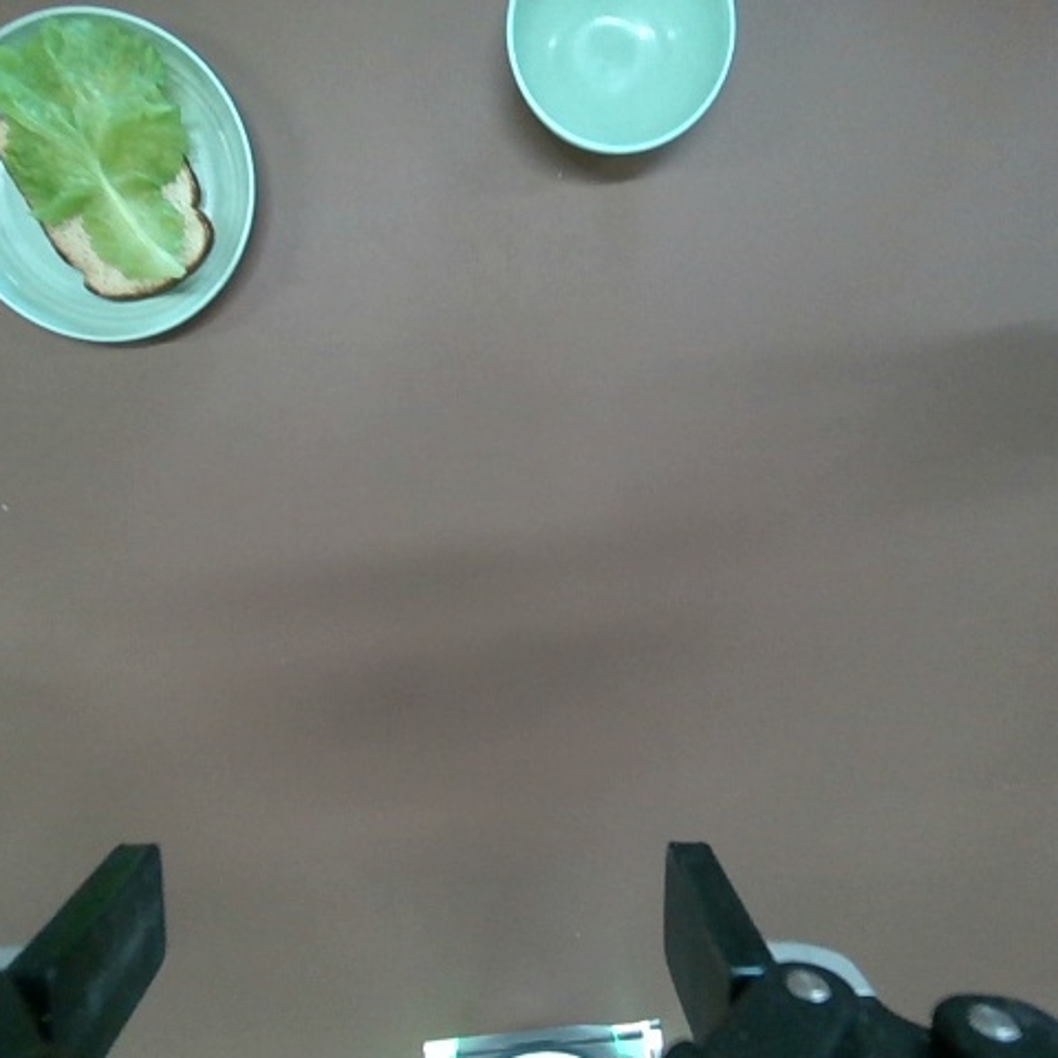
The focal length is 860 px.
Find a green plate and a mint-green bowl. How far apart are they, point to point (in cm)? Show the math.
Green plate: pixel (5, 243), depth ≈ 55.0 cm
Mint-green bowl: pixel (618, 76), depth ≈ 53.6 cm
Gap in the image plane ≈ 40.8 cm
Depth gap = 55.0 − 53.6 = 1.4 cm
Straight-line distance = √(gap in the image plane² + depth gap²) = √(40.8² + 1.4²) = 40.8 cm
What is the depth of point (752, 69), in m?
0.549
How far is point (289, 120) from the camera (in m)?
0.551
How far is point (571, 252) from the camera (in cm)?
57.1
